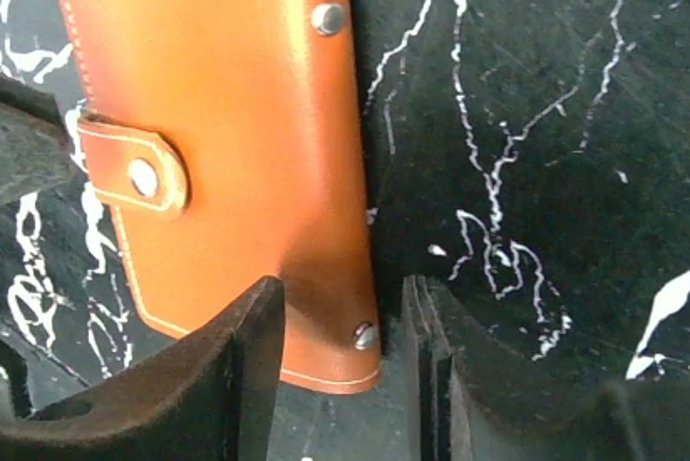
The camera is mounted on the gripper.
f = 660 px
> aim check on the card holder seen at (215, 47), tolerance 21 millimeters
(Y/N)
N
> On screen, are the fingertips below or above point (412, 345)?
above
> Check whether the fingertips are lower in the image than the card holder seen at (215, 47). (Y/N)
Y
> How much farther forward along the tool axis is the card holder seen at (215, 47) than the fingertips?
1 inch
